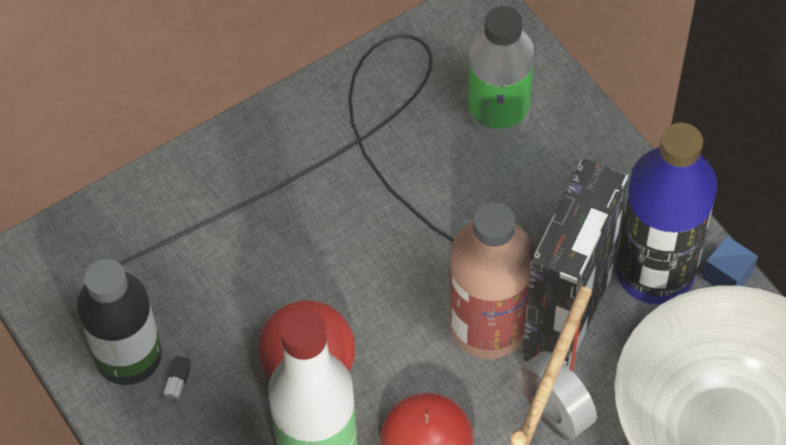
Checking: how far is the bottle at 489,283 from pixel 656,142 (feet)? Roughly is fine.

4

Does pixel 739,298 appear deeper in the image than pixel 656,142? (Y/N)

N

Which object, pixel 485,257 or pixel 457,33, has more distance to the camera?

pixel 457,33

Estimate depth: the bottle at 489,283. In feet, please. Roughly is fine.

5

